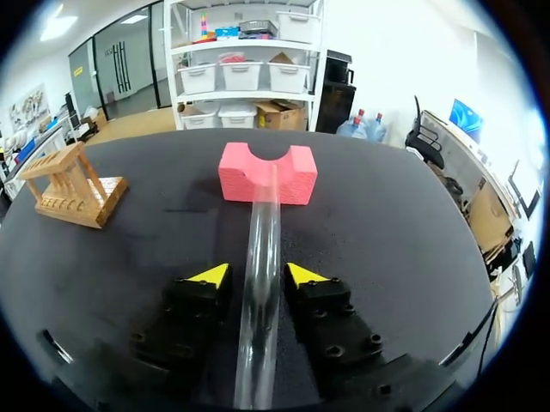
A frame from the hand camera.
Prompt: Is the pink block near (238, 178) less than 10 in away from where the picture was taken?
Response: Yep.

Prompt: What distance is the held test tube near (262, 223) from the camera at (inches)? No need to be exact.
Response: 5 in.

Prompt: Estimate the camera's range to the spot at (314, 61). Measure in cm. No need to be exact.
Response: 131 cm.

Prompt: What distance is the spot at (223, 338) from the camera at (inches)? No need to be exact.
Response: 3 in.

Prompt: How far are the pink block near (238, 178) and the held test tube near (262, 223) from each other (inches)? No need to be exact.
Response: 2 in.

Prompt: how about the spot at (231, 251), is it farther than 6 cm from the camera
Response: Yep.

